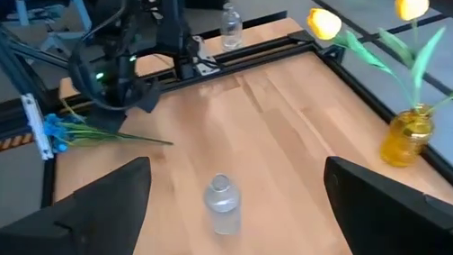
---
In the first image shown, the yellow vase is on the right.
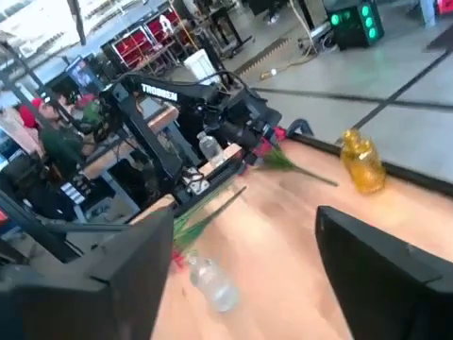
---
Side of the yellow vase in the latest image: right.
